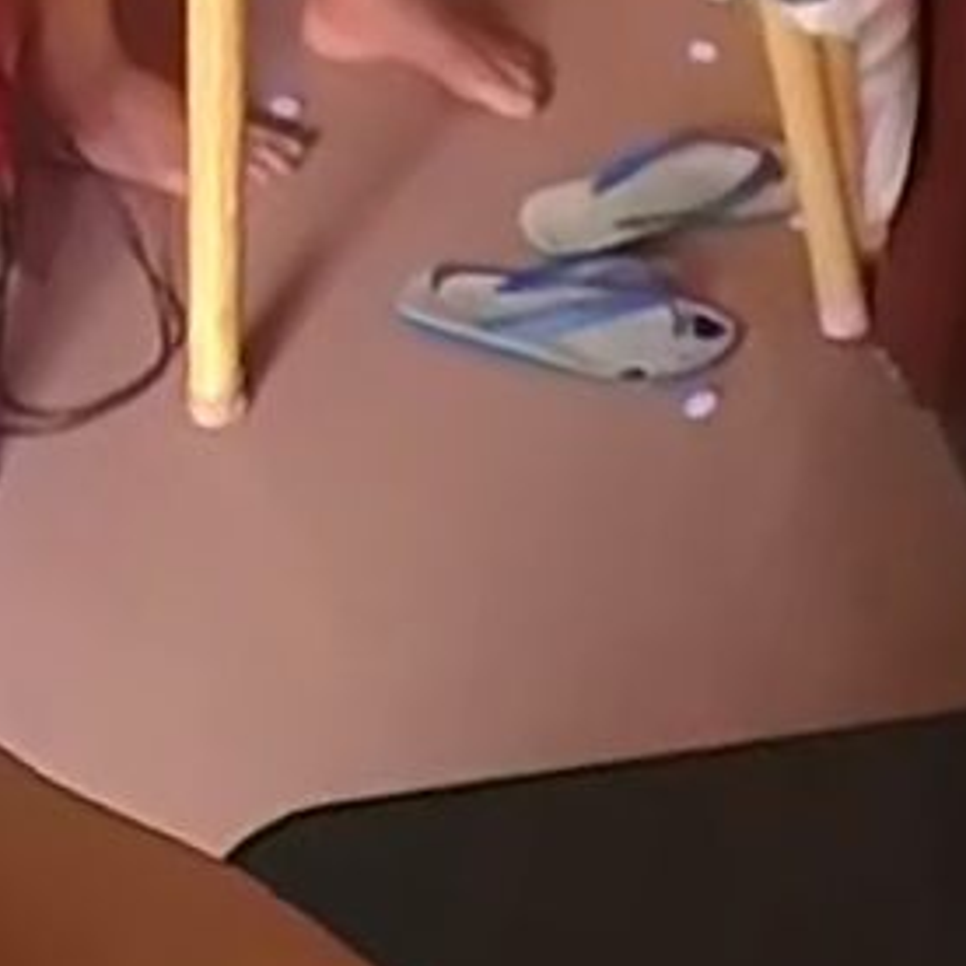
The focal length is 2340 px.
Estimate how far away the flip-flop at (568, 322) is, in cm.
173.5
